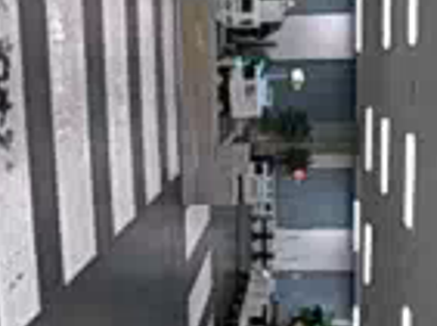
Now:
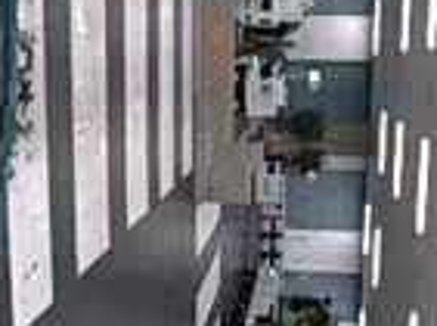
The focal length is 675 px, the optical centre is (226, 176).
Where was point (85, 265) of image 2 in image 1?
[72, 273]
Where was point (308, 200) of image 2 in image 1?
[297, 200]
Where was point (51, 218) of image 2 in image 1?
[34, 227]
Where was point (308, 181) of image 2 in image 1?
[296, 181]
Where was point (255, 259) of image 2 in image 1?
[247, 260]
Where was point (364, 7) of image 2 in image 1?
[345, 5]
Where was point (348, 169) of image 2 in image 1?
[336, 167]
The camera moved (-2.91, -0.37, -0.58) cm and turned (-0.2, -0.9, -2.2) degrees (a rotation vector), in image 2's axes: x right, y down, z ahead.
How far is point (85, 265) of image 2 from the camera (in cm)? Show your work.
Same point in image 1: (72, 273)
Lens distortion: small
Without the rotation = (72, 273) rotated by (0.2, 0.9, 2.2) degrees = (80, 265)
Parallax in x = 80 - 85 = -5 px, too small to triangulate
Depth ≈ 344.1 cm
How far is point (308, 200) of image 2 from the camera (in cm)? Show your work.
Same point in image 1: (297, 200)
Lens distortion: small
Without the rotation = (297, 200) rotated by (0.2, 0.9, 2.2) degrees = (307, 201)
Parallax in x = 307 - 308 = -1 px, too small to triangulate
Depth ≈ 1324.7 cm
